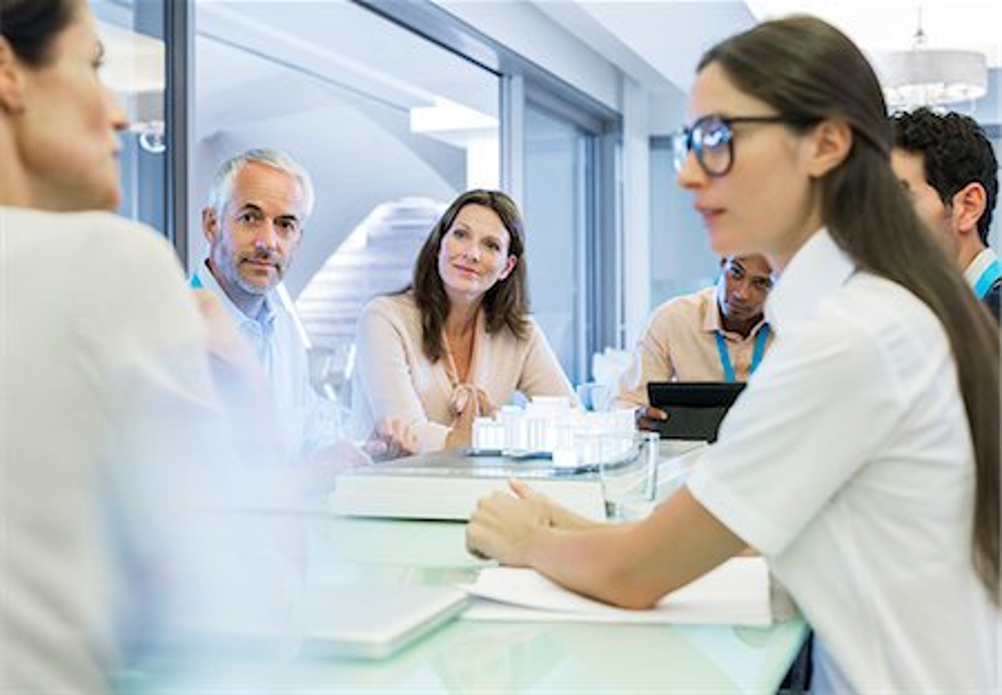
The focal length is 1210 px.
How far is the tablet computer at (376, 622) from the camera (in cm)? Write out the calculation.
Endpoints: (305, 609), (465, 609)
Physical size: about 15.0 cm
Apparent size = 465 - 305 = 160 px
Depth = focal length * physical size / apparent size = 1210 * 15.0 / 160 = 113.4 cm
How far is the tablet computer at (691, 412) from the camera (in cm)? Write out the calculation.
Endpoints: (647, 385), (745, 387)
Physical size: about 22.0 cm
Apparent size = sqrt((745 - 647)^2 + (387 - 385)^2) = 98 px
Depth = focal length * physical size / apparent size = 1210 * 22.0 / 98 = 271.6 cm
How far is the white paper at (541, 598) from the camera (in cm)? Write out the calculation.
Endpoints: (468, 592), (770, 592)
Physical size: about 31.5 cm
Apparent size = 770 - 468 = 302 px
Depth = focal length * physical size / apparent size = 1210 * 31.5 / 302 = 126.2 cm
